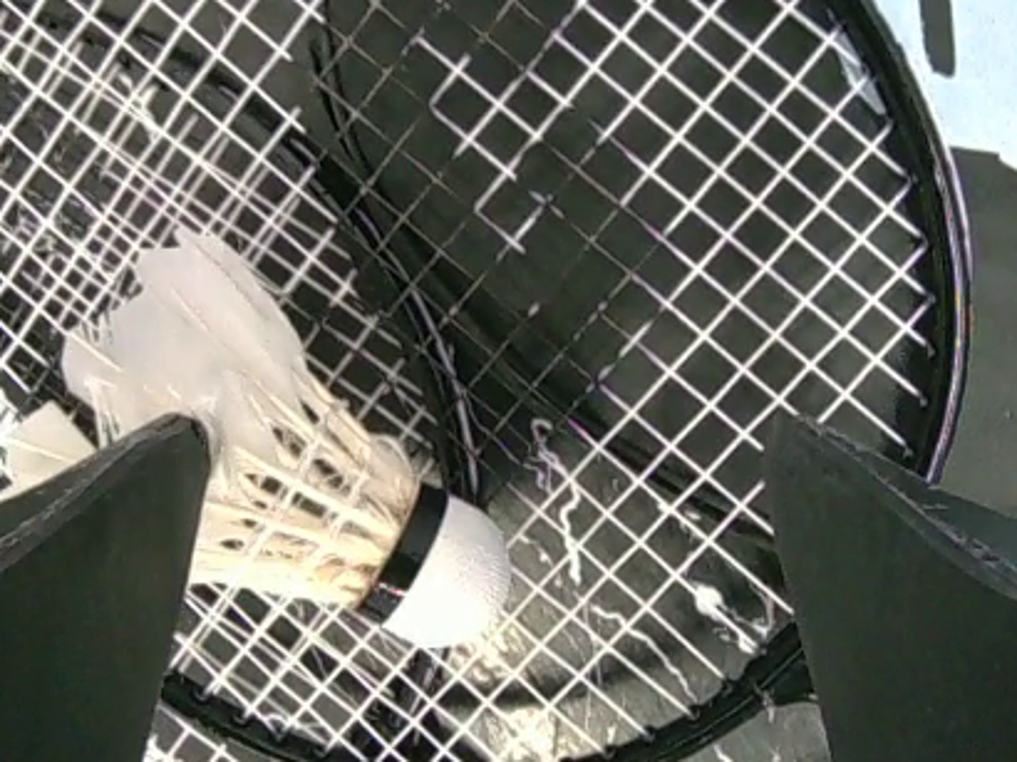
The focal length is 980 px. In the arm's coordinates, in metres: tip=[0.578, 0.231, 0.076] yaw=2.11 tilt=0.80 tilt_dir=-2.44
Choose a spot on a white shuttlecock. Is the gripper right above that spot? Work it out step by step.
White shuttlecock: at (321, 510)
Going straight down, the gripper lands at: (532, 394)
Offset right in the image: about -0.032 m
Offset up in the image: about -0.015 m
Image right, in the arm's axes = (cos(yaw), sin(yaw)) = (cos(2.11), sin(2.11)) = (-0.513, 0.858)
Image up, in the arm's axes = (-sin(yaw), cos(yaw)) = (-0.858, -0.513)
Move = offset right * image right + offset up * image up = -0.032 * (-0.513, 0.858) + (-0.015) * (-0.858, -0.513) = (0.029, -0.020) m
Goal = tip + move = (0.578, 0.231) + (0.029, -0.020) = (0.607, 0.211) m
Length of the move = sqrt(0.029^2 + (-0.020)^2) = 0.035 m
Lined up (within 0.02 m)? 0.035 >= 0.02, so no
